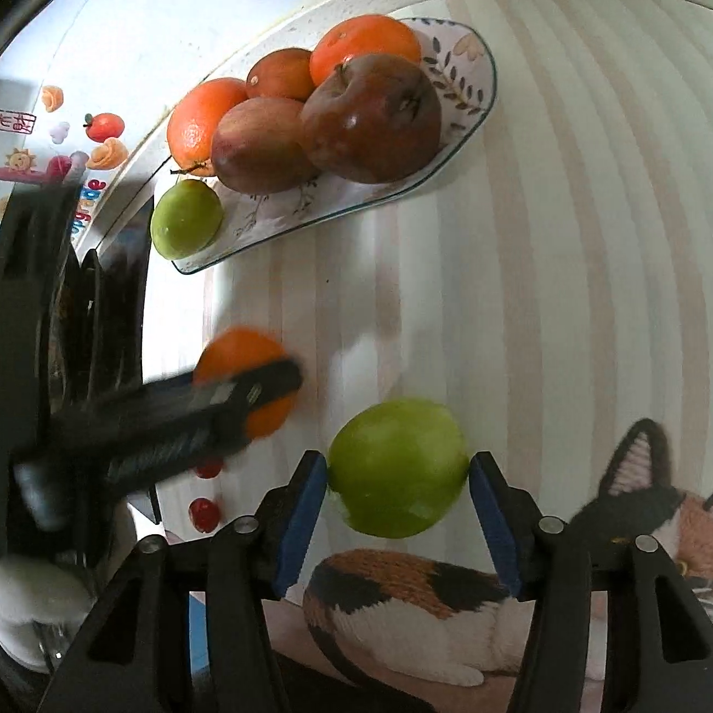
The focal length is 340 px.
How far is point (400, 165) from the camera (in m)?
0.12
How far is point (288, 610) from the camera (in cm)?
21.3
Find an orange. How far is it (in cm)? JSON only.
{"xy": [238, 350], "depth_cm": 15.2}
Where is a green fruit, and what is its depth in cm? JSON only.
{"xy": [400, 461], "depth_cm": 10.6}
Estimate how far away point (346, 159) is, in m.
0.12
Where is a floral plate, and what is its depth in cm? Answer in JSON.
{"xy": [467, 95], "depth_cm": 12.6}
